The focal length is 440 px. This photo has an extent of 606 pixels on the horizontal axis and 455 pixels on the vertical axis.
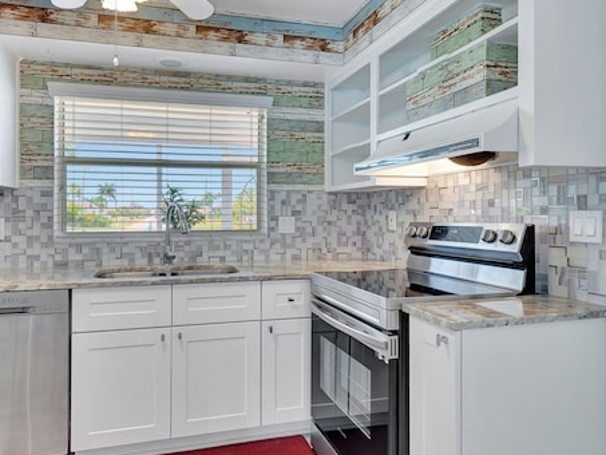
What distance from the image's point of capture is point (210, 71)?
2.79 meters

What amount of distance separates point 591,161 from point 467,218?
74 cm

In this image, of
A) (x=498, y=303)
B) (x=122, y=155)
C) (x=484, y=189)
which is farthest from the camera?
(x=122, y=155)

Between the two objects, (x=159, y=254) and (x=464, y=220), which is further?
(x=159, y=254)

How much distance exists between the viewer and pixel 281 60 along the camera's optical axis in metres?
2.65

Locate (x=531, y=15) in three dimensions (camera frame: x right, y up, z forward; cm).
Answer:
(74, 70, 148)

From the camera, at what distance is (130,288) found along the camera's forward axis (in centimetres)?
214

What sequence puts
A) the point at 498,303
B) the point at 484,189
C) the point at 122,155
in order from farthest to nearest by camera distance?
1. the point at 122,155
2. the point at 484,189
3. the point at 498,303

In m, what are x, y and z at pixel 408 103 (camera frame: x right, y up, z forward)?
(0.51, 0.60, 2.15)

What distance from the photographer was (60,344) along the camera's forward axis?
6.66 feet

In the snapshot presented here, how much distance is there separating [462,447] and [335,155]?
2.03m

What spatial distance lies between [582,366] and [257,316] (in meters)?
1.43

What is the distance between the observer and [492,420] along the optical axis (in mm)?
1428

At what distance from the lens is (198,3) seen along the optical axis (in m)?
1.67

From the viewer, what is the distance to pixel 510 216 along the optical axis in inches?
79.1

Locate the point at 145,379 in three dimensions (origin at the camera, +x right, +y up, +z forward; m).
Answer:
(-0.80, -0.77, 2.17)

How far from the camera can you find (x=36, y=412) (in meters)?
2.00

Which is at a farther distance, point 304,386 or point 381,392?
point 304,386

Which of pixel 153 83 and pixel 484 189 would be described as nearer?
pixel 484 189

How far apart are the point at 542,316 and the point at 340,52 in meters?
1.99

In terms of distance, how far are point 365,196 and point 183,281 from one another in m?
1.58

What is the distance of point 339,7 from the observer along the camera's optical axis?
252cm

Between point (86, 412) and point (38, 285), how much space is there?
0.67 metres
